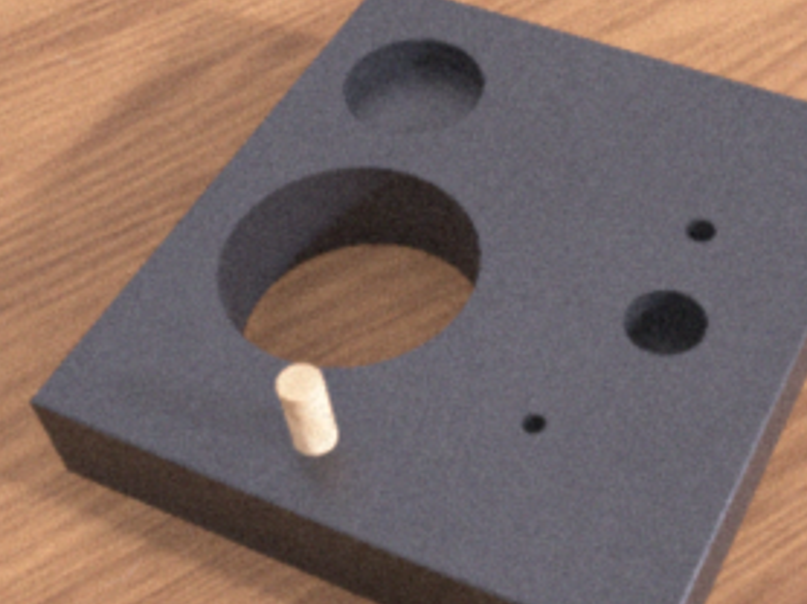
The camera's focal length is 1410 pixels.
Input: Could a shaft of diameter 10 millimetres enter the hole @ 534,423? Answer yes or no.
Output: No.
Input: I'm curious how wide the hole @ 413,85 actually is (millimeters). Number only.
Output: 30
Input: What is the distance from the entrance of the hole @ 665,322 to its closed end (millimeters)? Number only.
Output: 10
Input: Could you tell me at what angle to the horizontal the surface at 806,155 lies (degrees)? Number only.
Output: 0
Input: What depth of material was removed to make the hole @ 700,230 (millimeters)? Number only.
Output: 5
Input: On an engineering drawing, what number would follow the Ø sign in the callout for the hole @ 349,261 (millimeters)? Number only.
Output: 50
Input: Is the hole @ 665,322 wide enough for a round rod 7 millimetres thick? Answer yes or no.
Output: Yes.
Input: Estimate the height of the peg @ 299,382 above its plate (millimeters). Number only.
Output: 16
